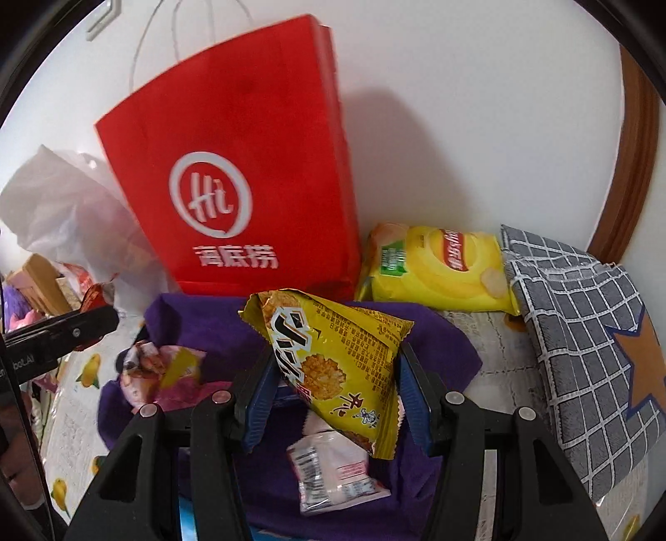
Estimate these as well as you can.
**Distance of the yellow chip bag near (x=441, y=267) from the lens, in cm? Just the number.**
25.5

**Need depth of the red paper bag near (x=250, y=167) from the camera. (in cm) Just the number.**
16.2

**I want to know how far the white sachet near (x=334, y=473) is from the camera. (in cm) Just the number.**
14.5

**Which sits in front relative to the camera, pixel (x=256, y=218) or the yellow snack packet near (x=328, y=358)?**
yellow snack packet near (x=328, y=358)

